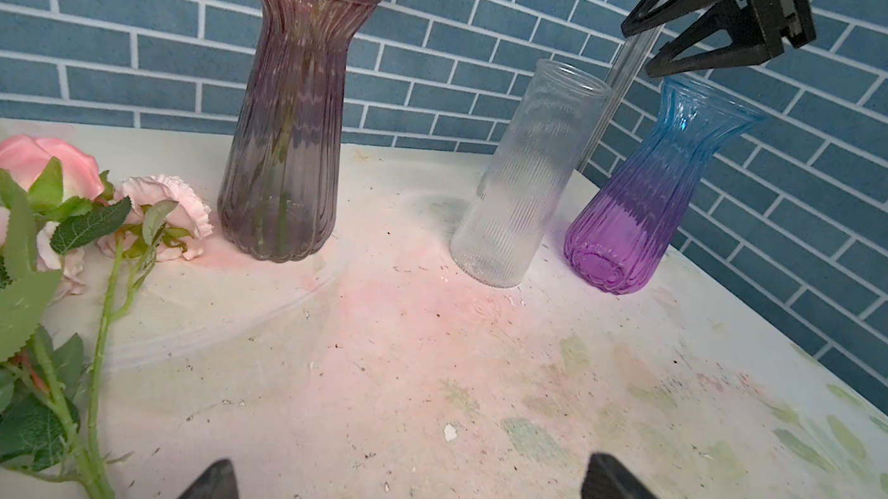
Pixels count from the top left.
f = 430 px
**Question:** Moving rightward in the image from the pink bloom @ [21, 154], is the gripper heading away from or toward the vase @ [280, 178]?
**Answer:** Toward.

**Question:** Which horizontal direction in the image must a gripper holding the pink bloom go to deliver it to the vase, right or left?
**Answer:** Right.

